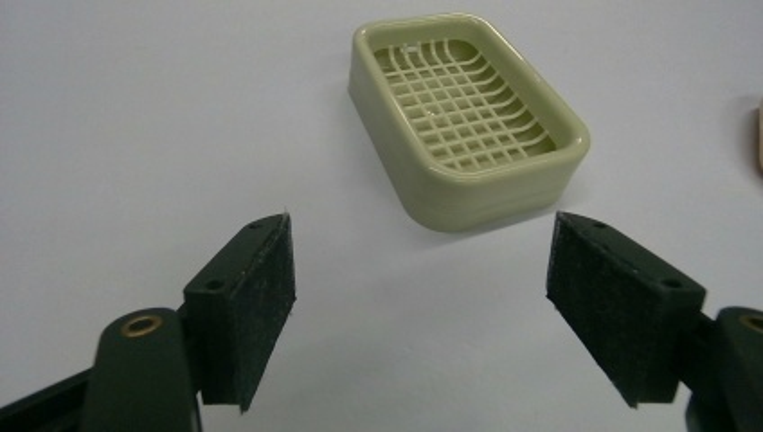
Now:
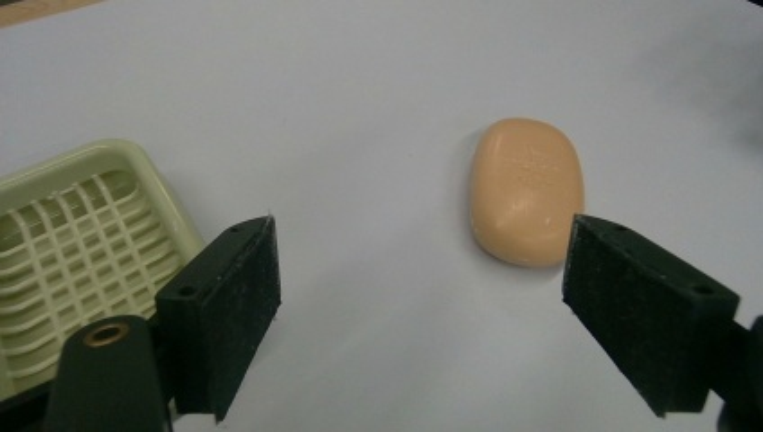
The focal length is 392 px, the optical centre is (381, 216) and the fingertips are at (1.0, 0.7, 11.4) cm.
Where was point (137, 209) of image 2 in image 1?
[479, 71]
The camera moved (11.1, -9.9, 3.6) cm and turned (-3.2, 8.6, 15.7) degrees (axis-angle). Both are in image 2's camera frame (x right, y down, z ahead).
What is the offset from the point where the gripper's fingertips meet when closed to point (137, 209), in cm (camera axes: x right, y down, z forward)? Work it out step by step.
Same point in image 1: (479, 71)
Lens distortion: small
Corrected for the turn = (479, 71) rotated by (3.2, -8.6, -15.7) degrees = (375, 35)
Disparity in x = 375 - 137 = 238 px
Pixels from centre = 375 - 381 = -6 px
Depth = (focal length * move right - pixels from centre * move ahead) / disparity = (392 * 11.1 - (-6) * 3.6) / 238 = (4351.2 - (-21.6)) / 238 = 4372.8 / 238 = 18.4 cm
Right of the camera = (x - centre x) * depth / focal length = (137 - 381) * 18.4 / 392 = -11.5 cm
Down from the camera = (y - centre y) * depth / focal length = (209 - 216) * 18.4 / 392 = -0.3 cm
Offset = (right, down, depth) - fingertips = (-11.5, -0.3, 18.4) - (1.0, 0.7, 11.4) = (-12.5, -1.0, 7.0) cm
If I closed now, would that point be between the fingertips? no
